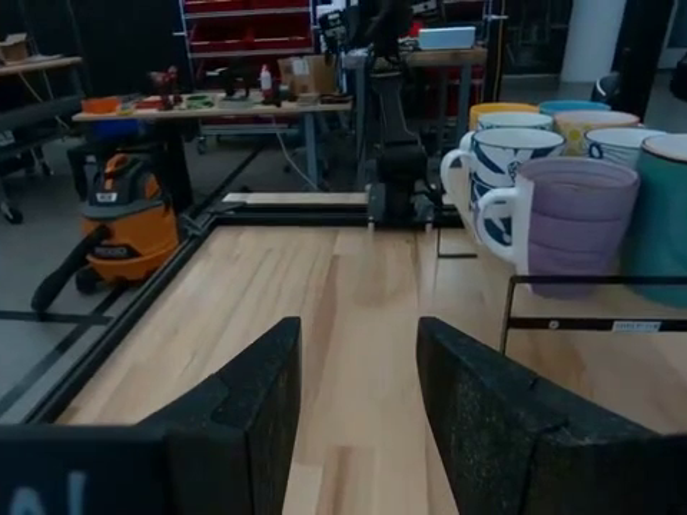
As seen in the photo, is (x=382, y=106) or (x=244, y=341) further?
(x=382, y=106)

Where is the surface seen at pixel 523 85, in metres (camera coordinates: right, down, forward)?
(1.747, -1.683, 4.589)

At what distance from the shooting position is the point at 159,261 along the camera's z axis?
7.856 ft

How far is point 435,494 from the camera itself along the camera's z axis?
1.315 ft

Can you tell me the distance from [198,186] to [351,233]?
128.98 inches

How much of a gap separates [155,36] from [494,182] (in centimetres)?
432.1

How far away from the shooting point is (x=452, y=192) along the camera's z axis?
1.557 feet

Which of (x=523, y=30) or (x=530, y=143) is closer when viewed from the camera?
(x=530, y=143)

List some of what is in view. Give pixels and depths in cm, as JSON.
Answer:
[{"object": "purple mug", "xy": [576, 215], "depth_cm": 34.4}]

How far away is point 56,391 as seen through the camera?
49.8cm

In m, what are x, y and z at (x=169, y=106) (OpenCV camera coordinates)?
(-1.217, -1.054, 3.191)

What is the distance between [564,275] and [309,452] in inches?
10.97

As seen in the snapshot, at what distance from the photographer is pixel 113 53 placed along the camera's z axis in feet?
12.948

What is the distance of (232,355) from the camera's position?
0.573 meters

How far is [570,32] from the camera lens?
441.4 centimetres

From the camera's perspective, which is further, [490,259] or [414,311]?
[414,311]

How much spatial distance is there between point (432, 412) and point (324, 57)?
10.410 ft

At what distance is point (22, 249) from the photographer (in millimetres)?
2887
